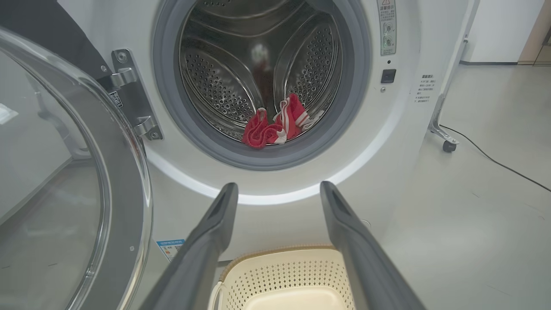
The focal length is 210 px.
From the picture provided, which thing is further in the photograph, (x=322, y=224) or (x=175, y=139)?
(x=322, y=224)

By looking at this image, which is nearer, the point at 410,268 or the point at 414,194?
the point at 410,268

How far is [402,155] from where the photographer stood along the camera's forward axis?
388 millimetres

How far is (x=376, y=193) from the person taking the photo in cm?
44.0

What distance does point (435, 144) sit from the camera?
109.2 cm

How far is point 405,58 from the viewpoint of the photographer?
29.7cm

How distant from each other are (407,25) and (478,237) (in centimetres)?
76.6

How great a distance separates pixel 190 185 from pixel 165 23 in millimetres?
258

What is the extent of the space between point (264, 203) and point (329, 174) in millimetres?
143

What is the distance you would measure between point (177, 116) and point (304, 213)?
31.2 cm

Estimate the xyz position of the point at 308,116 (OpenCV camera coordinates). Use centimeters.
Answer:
(6.3, -9.4, 41.2)

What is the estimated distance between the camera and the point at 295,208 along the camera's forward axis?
45.0cm

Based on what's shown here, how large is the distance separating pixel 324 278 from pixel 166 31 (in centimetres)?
53.5

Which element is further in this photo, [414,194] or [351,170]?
[414,194]

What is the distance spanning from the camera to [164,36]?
26.9 centimetres

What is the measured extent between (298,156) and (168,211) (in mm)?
292

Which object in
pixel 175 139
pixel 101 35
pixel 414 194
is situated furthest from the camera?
pixel 414 194

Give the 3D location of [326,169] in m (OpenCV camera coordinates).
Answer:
(0.099, 0.011, 0.414)

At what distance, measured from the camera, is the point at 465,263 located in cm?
58.9

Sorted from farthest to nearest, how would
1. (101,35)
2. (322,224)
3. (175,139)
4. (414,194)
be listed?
(414,194)
(322,224)
(175,139)
(101,35)

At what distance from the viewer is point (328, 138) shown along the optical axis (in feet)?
1.23

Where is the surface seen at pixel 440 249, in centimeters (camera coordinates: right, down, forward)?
(49.3, 25.7, 61.9)

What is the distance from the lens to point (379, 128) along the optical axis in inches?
14.48
